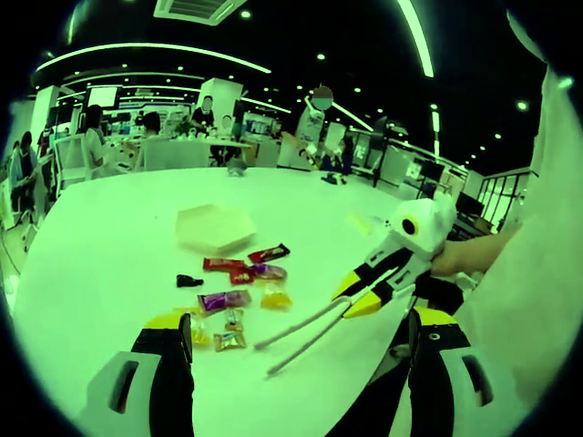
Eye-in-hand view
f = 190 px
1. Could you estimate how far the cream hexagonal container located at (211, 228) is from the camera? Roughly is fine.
The cream hexagonal container located at (211, 228) lies at roughly 0.46 m from the camera.
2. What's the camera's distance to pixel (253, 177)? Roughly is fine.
Looking through the camera, pixel (253, 177) is about 1.04 m away.
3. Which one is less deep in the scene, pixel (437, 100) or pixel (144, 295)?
Between pixel (144, 295) and pixel (437, 100), the nearer to the camera turns out to be pixel (144, 295).
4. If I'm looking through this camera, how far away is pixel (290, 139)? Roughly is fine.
The picture puts pixel (290, 139) at a depth of 1.51 m.
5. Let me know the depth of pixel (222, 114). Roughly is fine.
The distance from the camera to pixel (222, 114) comes out to 4.50 m.
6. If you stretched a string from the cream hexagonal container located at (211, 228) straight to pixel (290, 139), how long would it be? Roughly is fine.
Taking depth into account, the cream hexagonal container located at (211, 228) and pixel (290, 139) are 1.28 m apart.
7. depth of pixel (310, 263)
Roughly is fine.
From where the picture was taken, pixel (310, 263) is about 0.44 m away.
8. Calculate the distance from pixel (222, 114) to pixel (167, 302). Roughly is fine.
The vector from pixel (222, 114) to pixel (167, 302) has a length of 5.66 m.
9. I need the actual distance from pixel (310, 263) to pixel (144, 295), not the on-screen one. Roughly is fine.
The segment joining pixel (310, 263) and pixel (144, 295) has a length of 0.36 m.
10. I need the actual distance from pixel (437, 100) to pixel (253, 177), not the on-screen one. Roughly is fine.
Taking depth into account, pixel (437, 100) and pixel (253, 177) are 3.99 m apart.
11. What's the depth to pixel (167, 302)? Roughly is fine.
Pixel (167, 302) is at a depth of 0.24 m.
